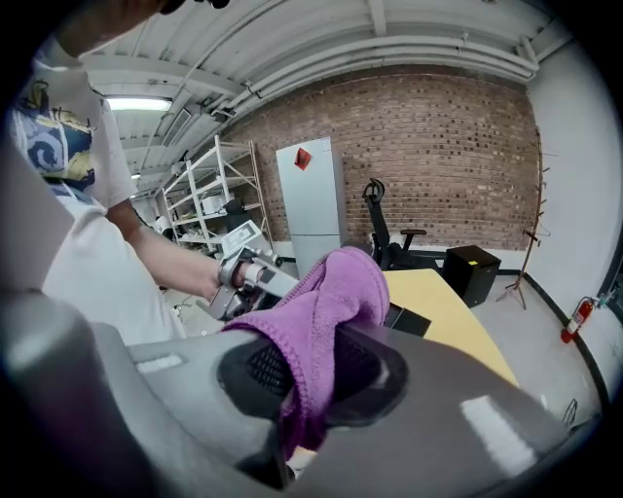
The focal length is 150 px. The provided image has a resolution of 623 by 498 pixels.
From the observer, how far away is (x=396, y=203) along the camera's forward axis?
1422mm

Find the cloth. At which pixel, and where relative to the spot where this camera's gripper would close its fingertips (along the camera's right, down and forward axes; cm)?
[337, 287], offset (2.4, -2.4, 0.2)

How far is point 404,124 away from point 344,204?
1056 millimetres

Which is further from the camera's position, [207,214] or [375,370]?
[207,214]

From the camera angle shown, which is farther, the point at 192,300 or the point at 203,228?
the point at 203,228

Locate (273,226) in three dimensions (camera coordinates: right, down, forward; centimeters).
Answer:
(-60.3, -33.1, 209.6)

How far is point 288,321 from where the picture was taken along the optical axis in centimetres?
8.7

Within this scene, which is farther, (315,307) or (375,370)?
(315,307)

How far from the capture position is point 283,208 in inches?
75.93

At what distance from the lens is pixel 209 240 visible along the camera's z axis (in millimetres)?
2005

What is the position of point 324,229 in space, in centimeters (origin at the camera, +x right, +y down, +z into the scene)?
(8.7, -16.7, 123.5)

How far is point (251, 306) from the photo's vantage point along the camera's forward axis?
0.648 ft

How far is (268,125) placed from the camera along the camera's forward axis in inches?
60.83

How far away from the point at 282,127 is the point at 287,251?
1.644 m

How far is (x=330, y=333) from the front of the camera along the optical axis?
93 mm

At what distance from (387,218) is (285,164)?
3.870 ft

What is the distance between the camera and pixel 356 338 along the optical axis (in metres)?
0.079

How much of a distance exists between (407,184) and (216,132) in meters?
2.893
